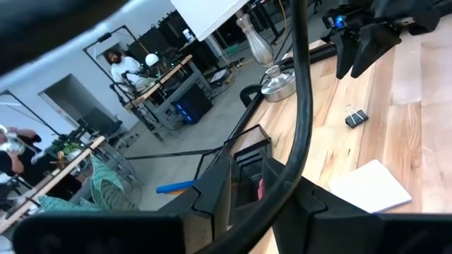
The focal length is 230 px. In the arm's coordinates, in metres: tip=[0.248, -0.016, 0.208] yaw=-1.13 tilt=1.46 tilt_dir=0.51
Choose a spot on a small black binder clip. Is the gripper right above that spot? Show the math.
Small black binder clip: at (357, 117)
Going straight down, the gripper lands: below the image
Gap right in the image ≈ 0.136 m
Gap up in the image ≈ 0.290 m
Image right, in the arm's axes = (cos(yaw), sin(yaw)) = (cos(-1.13), sin(-1.13)) = (0.427, -0.904)
Image up, in the arm's axes = (-sin(yaw), cos(yaw)) = (0.904, 0.427)
Move = gap right × image right + gap up × image up = 0.136 × (0.427, -0.904) + 0.290 × (0.904, 0.427) = (0.320, 0.001) m
Goal = tip + move = (0.248, -0.016) + (0.320, 0.001) = (0.568, -0.015) m
Length of the move = √(0.320² + 0.001²) = 0.320 m
Lined up (within 0.02 m)? 0.320 ≥ 0.02, so no
